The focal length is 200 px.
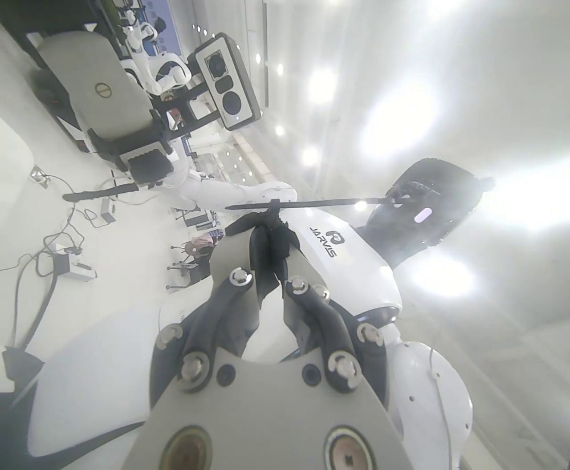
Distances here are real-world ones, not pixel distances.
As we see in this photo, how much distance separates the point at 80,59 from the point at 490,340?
4831 millimetres

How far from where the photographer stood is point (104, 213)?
2.011 m

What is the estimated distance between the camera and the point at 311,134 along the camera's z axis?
485.0 cm

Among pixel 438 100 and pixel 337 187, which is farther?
pixel 337 187

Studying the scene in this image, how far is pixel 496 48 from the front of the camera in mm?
2121

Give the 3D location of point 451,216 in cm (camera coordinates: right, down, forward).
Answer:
(36.3, -3.5, 40.7)

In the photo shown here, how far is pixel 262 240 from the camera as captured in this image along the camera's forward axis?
0.390ft

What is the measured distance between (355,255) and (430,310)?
4634 millimetres

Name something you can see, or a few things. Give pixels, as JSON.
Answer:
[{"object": "thin black zip tie", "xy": [326, 203]}]

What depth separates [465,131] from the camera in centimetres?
256.2

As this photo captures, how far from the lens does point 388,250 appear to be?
45.2cm

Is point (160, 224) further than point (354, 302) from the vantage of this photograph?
Yes

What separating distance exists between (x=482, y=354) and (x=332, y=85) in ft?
17.595

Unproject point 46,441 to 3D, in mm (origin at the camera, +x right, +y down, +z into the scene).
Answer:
(-315, 289, 274)

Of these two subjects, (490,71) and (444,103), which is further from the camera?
(444,103)

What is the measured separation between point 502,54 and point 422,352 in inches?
138.56

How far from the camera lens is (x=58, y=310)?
1178 mm

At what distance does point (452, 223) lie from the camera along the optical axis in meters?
0.410
